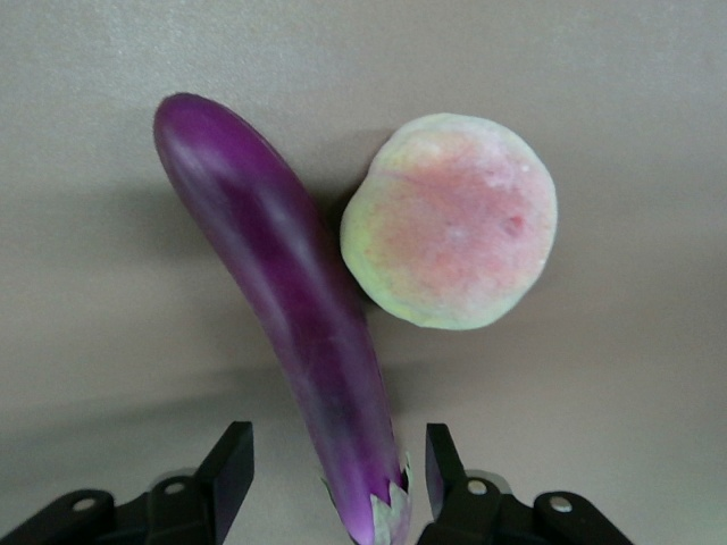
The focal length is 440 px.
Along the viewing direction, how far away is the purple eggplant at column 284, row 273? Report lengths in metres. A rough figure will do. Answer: About 0.15 metres from the camera.
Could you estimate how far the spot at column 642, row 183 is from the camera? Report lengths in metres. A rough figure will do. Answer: Somewhere near 0.22 metres.
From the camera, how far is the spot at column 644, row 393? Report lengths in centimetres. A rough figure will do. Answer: Close to 27 centimetres.
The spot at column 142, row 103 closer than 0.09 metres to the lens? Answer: No.
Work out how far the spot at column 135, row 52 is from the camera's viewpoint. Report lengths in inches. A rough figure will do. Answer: It's roughly 6 inches from the lens.
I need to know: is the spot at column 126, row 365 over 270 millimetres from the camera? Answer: No.
